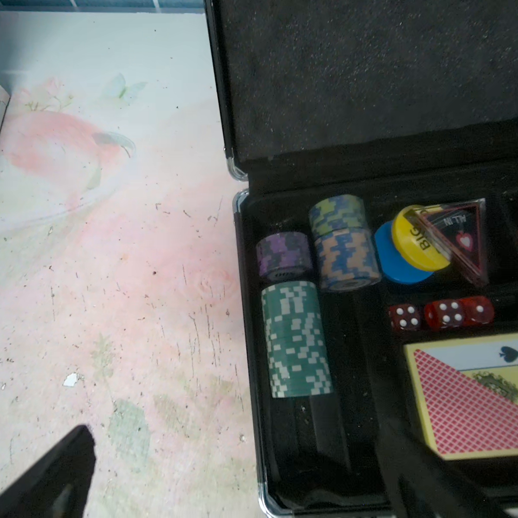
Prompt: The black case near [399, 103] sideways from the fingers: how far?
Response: Right by 4.9 inches

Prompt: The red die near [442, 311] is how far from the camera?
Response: 7.9 inches

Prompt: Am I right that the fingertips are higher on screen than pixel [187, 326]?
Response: No

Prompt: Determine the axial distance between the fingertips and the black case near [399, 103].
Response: 6.9 inches

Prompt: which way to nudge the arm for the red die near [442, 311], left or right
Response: Right

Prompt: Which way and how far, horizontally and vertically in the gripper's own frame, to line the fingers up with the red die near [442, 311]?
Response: Right by 5.8 inches, down by 1.1 inches

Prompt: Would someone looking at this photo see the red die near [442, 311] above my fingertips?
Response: Yes

